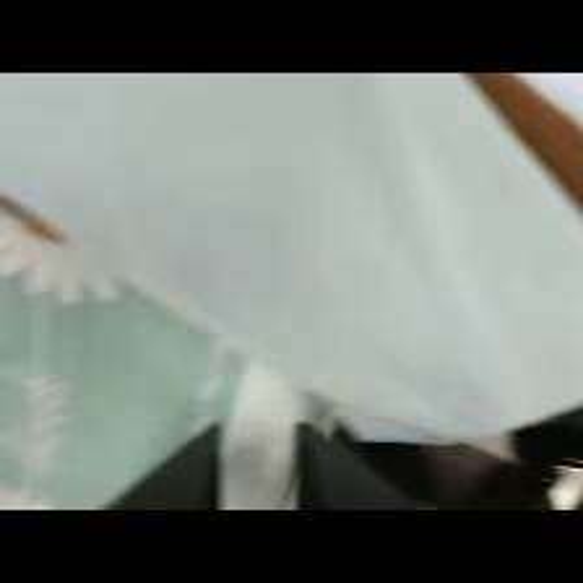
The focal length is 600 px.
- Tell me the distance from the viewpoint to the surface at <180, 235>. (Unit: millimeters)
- About 348 millimeters
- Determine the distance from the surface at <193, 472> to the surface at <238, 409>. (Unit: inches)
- About 10.7 inches
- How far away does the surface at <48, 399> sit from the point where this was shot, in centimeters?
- About 43.9 centimeters
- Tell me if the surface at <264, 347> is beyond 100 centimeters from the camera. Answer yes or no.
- No
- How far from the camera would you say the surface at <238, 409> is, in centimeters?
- About 42.1 centimeters
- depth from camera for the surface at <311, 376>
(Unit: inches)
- About 15.5 inches
